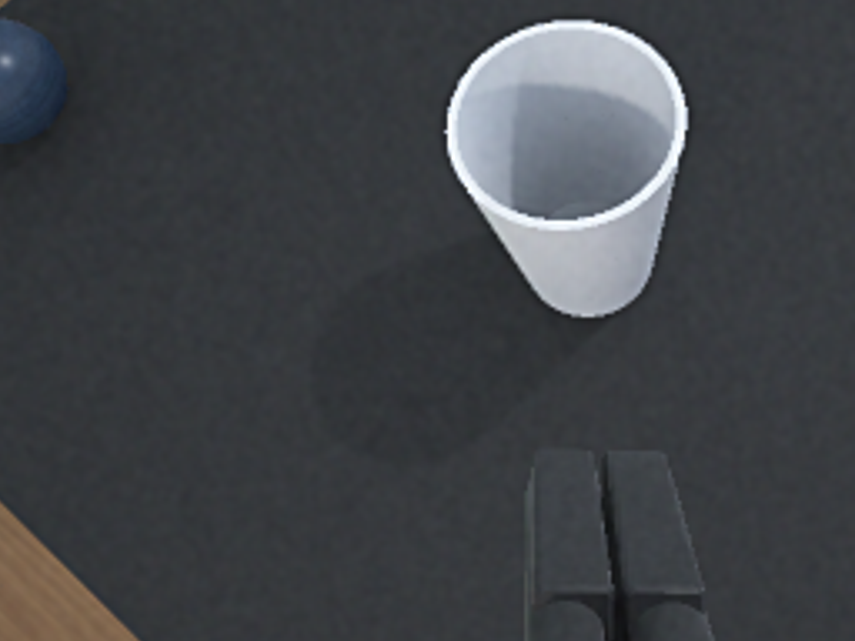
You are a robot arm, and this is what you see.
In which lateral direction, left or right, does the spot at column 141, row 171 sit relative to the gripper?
The spot at column 141, row 171? left.
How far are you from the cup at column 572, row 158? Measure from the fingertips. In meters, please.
approx 0.270 m
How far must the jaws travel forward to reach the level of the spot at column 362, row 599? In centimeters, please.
About 21.0 cm.
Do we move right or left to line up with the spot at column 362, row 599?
Left, as far as I can tell.
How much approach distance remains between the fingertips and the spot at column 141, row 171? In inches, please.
Estimated 13.1 in.
